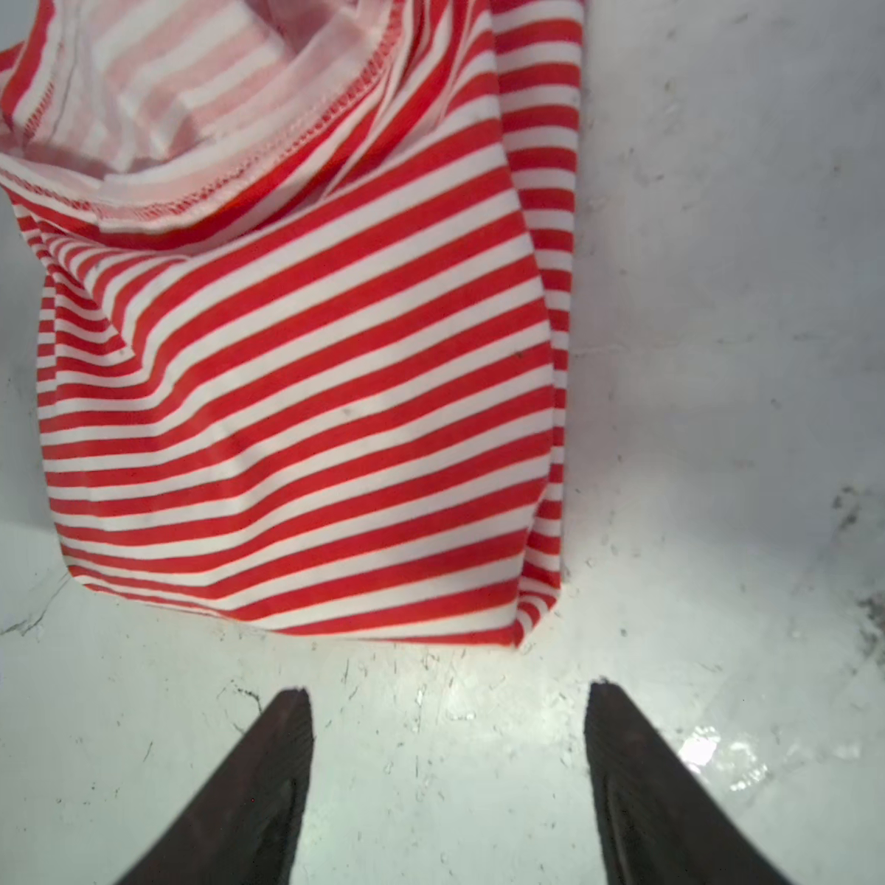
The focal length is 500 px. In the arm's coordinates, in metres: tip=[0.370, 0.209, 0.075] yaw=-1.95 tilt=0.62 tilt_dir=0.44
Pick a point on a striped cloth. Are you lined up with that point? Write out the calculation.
Striped cloth: at (287, 179)
Spot straight below the gripper: (486, 654)
Gap right in the picture ≈ -0.064 m
Gap up in the picture ≈ 0.114 m
Picture right, in the arm's axes = (cos(yaw), sin(yaw)) = (cos(-1.95), sin(-1.95)) = (-0.370, -0.929)
Picture up, in the arm's axes = (-sin(yaw), cos(yaw)) = (0.929, -0.370)
Move = gap right · picture right + gap up · picture up = -0.064 · (-0.370, -0.929) + 0.114 · (0.929, -0.370) = (0.130, 0.017) m
Target = tip + move = (0.370, 0.209) + (0.130, 0.017) = (0.500, 0.226) m
Length of the move = √(0.130² + 0.017²) = 0.131 m
Lined up (within 0.02 m)? 0.131 ≥ 0.02, so no
